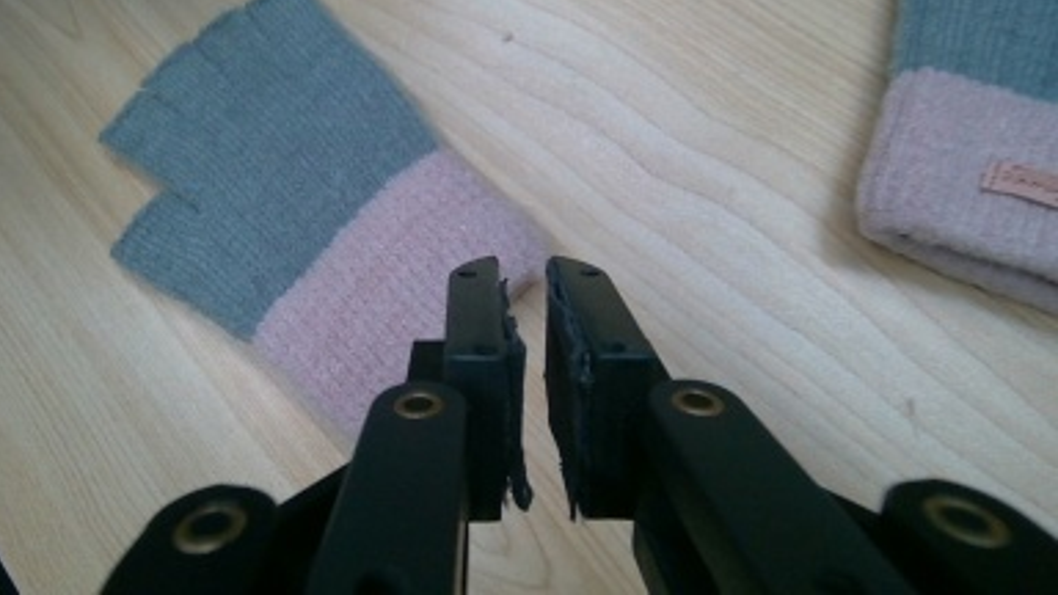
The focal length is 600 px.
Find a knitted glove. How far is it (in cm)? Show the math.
Pixel: (312, 221)
Edges: (201, 313), (411, 110)
Size in pixels = √((411 - 201)² + (313 - 110)²) = 292 px
Real size ≈ 9.0 cm
Distance from the camera = focal length · real size / size in pixels = 600 · 9.0 / 292 = 18.5 cm
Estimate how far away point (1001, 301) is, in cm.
16.4
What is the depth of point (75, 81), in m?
0.226
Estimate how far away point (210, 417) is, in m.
0.183
